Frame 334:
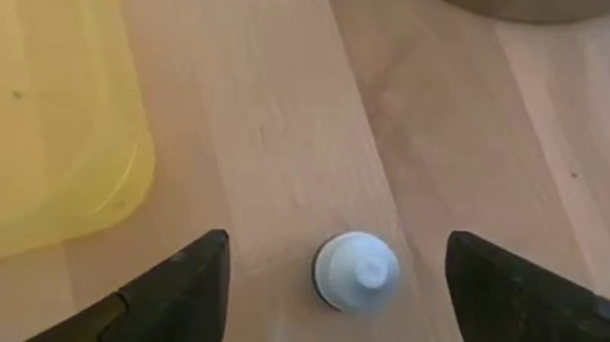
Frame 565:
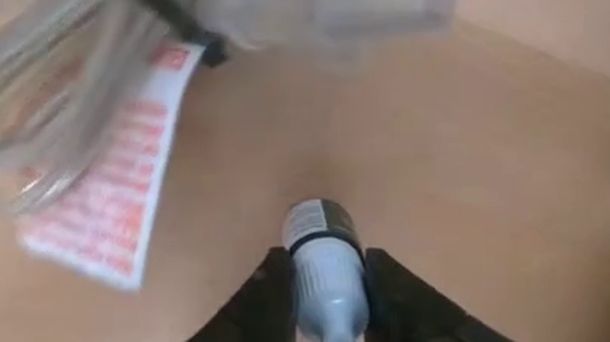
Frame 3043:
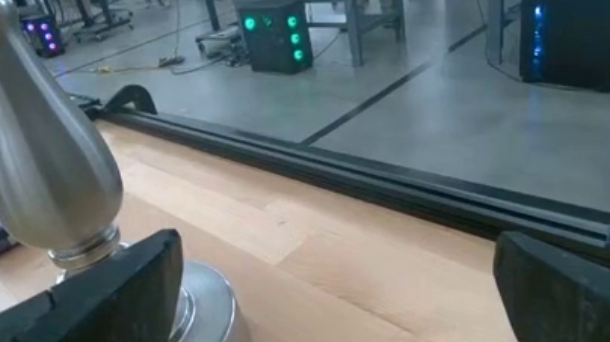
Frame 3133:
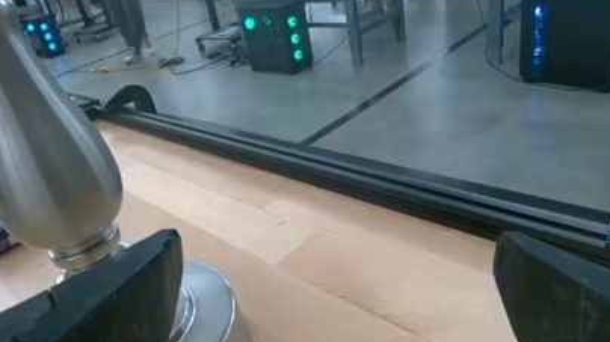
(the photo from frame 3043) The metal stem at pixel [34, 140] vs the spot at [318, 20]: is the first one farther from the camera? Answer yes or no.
No.
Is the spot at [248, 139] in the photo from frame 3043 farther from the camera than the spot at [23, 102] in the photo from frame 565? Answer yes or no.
Yes.
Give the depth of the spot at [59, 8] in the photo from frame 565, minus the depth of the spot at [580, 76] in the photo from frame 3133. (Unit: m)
-2.052 m.
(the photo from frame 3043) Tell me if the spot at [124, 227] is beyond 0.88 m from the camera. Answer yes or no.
No.
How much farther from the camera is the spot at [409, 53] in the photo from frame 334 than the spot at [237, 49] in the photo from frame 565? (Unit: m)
0.027 m.
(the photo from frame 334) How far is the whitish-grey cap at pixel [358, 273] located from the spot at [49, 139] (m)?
Approx. 0.094 m.
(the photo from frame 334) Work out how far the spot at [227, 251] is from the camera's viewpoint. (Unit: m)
Approx. 0.101 m.
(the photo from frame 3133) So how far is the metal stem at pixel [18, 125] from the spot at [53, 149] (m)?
Approx. 0.017 m.
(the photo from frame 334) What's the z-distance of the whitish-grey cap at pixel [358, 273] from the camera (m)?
Approx. 0.123 m.
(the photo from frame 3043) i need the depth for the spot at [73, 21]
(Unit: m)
Approx. 3.813 m.
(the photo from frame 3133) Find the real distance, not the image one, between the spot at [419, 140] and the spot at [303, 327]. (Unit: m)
Approx. 1.768 m.
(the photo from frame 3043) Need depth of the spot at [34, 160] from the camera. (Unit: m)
Approx. 0.206 m.
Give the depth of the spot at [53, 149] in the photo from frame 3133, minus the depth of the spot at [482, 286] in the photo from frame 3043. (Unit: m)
-0.088 m.
